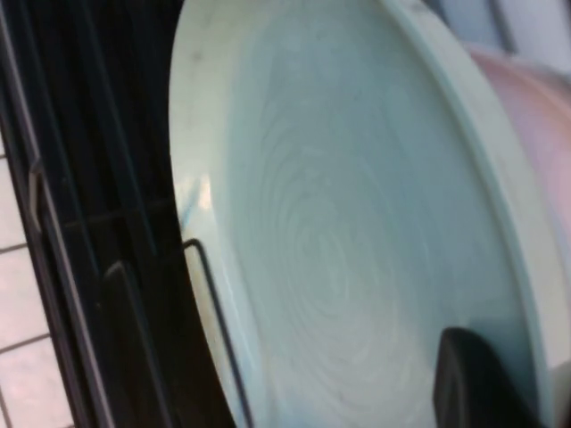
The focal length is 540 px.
The spot at (467, 386) is at a depth of nine centimetres.
Looking through the camera, the spot at (489, 397) is about nine centimetres away.
The spot at (459, 350) appears at a camera distance of ten centimetres.
